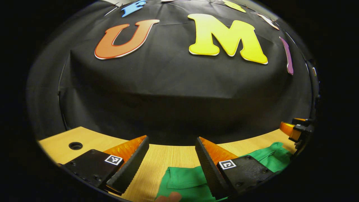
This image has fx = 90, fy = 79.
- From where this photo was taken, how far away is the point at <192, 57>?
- I'd estimate 24.6 centimetres.
